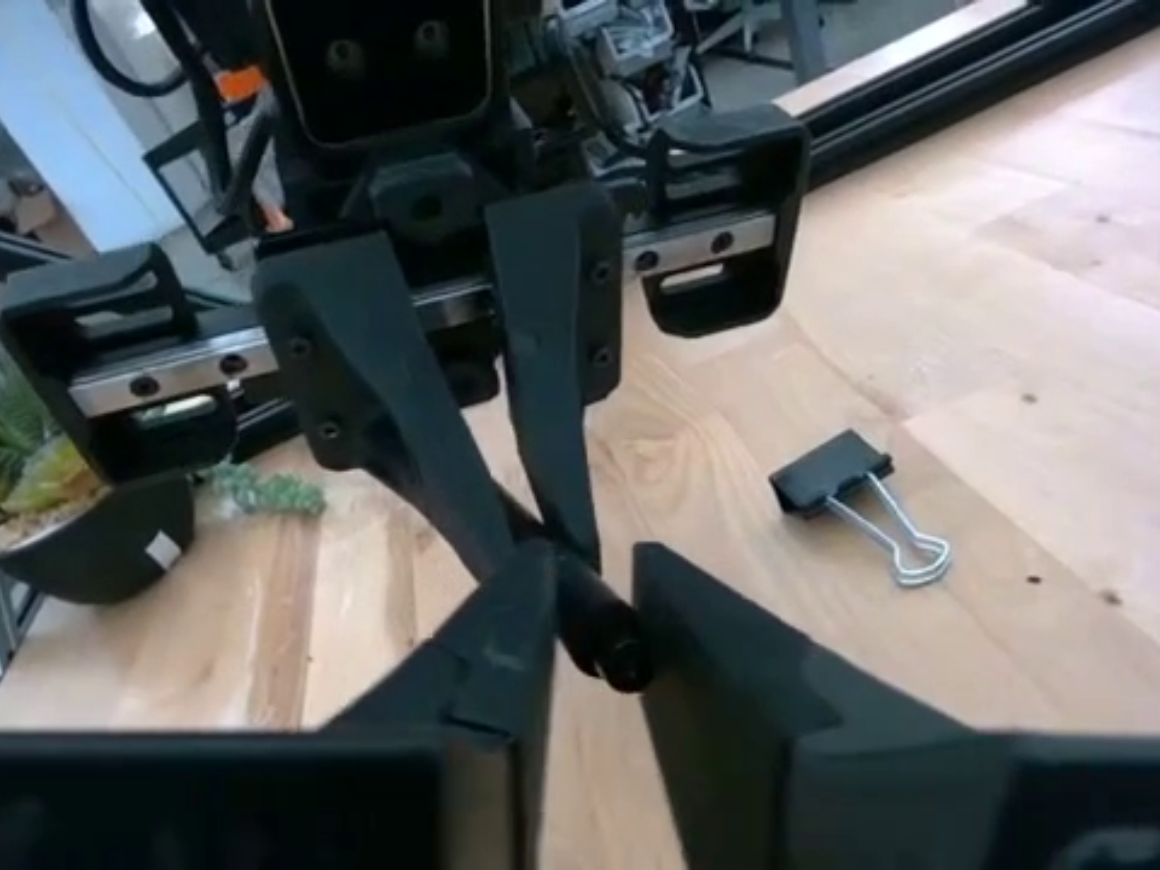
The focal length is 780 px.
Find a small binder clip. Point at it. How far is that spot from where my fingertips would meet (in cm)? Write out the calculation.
Where the fingertips would meet: pixel (590, 573), depth ~ 10.9 cm
Small binder clip: pixel (844, 467), depth ~ 24.6 cm
Forward = object depth - fingertip depth = 24.6 - 10.9 = 13.7 cm
Right of the fingertips ~ 9.4 cm
Down from the fingertips ~ -1.0 cm
Straight-line distance = sqrt(forward**2 + right**2 + down**2) = sqrt(13.7**2 + 9.4**2 + (-1.0)**2) = 16.6 cm
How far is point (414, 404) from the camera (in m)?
0.14
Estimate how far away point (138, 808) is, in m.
0.04
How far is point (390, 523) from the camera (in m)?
0.35
